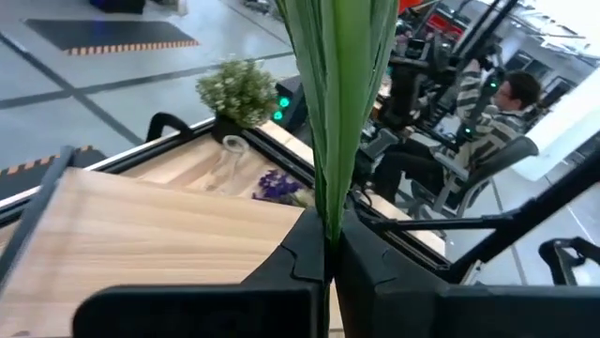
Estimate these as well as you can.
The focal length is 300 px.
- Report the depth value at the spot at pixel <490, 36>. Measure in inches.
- Looks like 59.8 in.
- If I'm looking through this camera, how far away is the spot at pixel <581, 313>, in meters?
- 0.036 m or so.
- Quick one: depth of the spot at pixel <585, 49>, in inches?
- I'd estimate 153.5 in.
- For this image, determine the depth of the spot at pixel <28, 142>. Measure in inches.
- 60.1 in or so.
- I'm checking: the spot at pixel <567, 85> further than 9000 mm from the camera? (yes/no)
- No.
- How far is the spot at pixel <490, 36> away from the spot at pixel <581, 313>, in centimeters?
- 188.1 cm or so.
